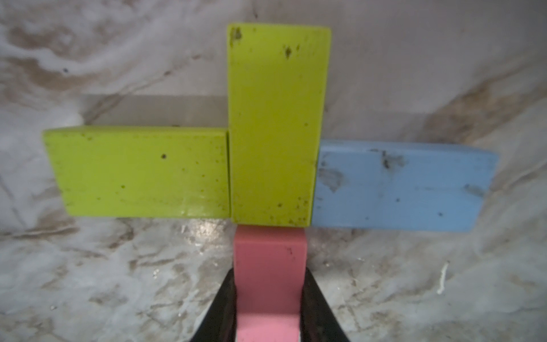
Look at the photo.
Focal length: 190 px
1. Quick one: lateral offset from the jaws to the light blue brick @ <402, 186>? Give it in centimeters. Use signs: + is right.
+4.5
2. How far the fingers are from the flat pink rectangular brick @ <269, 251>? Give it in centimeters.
3.2
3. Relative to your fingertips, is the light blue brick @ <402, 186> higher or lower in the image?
higher
